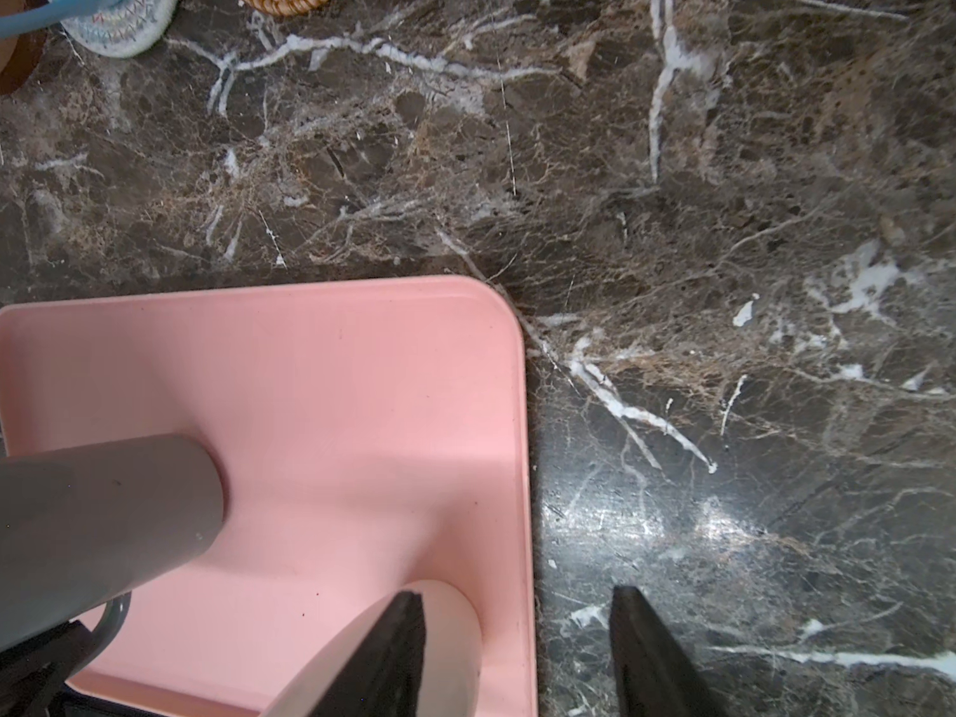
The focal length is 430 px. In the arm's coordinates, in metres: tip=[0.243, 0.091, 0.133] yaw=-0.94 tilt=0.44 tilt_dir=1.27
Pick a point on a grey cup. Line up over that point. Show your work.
Grey cup: at (60, 533)
Where the gripper would land: (580, 446)
Error right in the image ≈ -0.209 m
Error up in the image ≈ -0.025 m
Image right, in the arm's axes = (cos(yaw), sin(yaw)) = (cos(-0.94), sin(-0.94)) = (0.590, -0.808)
Image up, in the arm's axes = (-sin(yaw), cos(yaw)) = (0.808, 0.590)
Move = error right × image right + error up × image up = -0.209 × (0.590, -0.808) + (-0.025) × (0.808, 0.590) = (-0.144, 0.154) m
New position = tip + move = (0.243, 0.091) + (-0.144, 0.154) = (0.099, 0.245) m
Length of the move = √((-0.144)² + 0.154²) = 0.211 m
Already lined up (within 0.02 m)? 0.211 ≥ 0.02, so no
